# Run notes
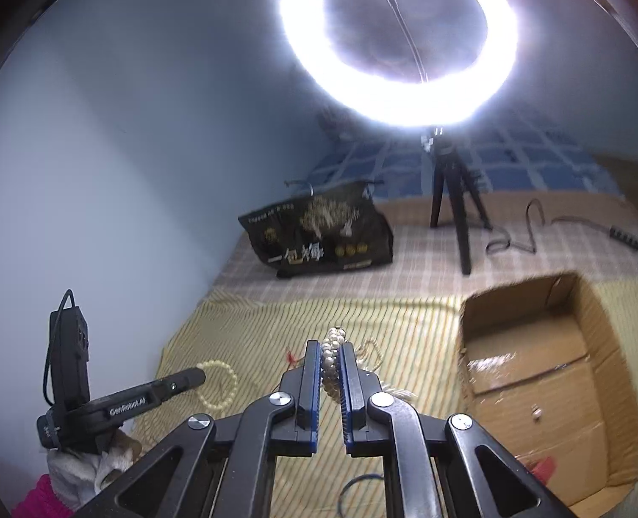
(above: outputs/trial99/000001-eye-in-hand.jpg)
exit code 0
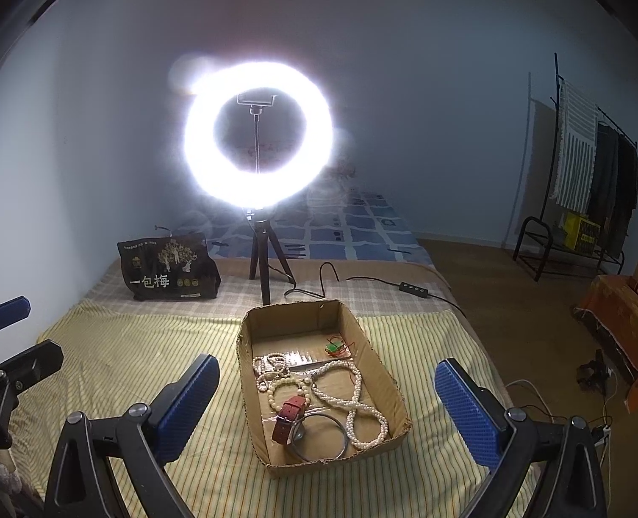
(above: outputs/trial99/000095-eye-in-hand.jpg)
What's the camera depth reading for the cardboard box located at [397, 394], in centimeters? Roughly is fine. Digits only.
27
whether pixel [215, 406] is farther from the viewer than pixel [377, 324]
No.
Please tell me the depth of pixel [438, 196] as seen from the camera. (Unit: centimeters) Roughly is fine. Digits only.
172
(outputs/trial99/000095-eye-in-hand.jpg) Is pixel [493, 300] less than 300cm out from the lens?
Yes.
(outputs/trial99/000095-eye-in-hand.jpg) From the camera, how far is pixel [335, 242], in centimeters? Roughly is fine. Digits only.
89
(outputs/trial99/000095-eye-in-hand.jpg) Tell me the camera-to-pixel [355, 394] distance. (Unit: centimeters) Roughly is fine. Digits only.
32
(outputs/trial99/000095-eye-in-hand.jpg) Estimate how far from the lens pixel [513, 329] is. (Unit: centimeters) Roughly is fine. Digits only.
94
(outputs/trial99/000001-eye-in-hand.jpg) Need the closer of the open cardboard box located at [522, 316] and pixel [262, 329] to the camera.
open cardboard box located at [522, 316]
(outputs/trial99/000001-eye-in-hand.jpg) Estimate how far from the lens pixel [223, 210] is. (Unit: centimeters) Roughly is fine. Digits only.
65
